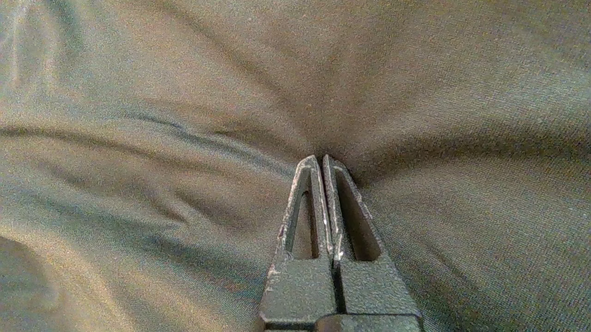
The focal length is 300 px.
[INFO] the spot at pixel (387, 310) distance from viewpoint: 0.07 m.
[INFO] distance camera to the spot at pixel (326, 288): 0.07 m.
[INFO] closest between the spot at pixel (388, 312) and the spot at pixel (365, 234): The spot at pixel (388, 312).
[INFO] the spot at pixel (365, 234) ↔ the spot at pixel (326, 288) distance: 0.02 m.
